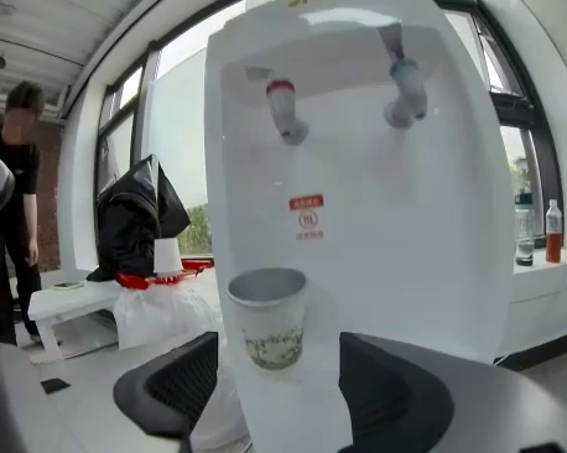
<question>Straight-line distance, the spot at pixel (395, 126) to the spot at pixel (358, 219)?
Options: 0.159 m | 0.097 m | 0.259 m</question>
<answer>0.097 m</answer>
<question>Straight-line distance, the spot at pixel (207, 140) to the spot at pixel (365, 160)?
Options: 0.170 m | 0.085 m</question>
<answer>0.170 m</answer>
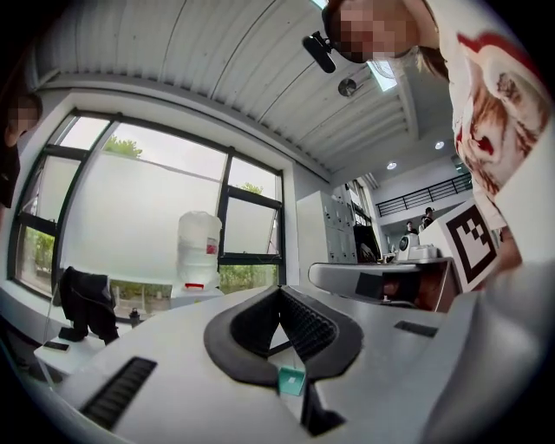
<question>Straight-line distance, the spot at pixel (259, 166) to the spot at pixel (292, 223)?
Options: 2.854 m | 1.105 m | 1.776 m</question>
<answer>1.105 m</answer>
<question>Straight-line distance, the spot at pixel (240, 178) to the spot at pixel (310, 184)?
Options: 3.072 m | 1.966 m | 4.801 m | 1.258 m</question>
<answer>1.258 m</answer>
